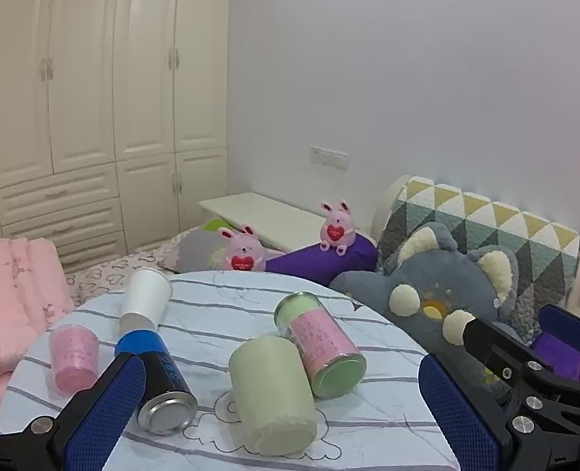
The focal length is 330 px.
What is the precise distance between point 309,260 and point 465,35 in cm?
98.2

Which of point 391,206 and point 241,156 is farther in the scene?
point 241,156

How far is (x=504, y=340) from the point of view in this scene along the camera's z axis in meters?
0.118

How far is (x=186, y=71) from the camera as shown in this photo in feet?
6.096

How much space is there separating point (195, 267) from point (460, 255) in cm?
98.5

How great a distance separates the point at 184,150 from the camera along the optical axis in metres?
2.039

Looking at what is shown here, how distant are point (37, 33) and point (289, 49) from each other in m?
1.431

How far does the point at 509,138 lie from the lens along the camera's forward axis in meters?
0.893

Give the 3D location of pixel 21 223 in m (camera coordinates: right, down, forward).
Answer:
(-1.534, -0.099, 1.441)

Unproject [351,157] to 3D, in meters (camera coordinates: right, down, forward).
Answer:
(0.279, -0.352, 1.454)

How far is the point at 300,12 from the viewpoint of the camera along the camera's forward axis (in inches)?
56.53

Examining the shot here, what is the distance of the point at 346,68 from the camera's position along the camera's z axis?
134.3 cm

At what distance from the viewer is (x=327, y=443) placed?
278 mm

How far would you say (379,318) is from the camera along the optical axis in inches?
19.12

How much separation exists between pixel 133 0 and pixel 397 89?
160.6 cm

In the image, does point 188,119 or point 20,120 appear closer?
point 20,120

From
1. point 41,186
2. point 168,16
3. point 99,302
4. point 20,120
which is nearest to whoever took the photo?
point 99,302
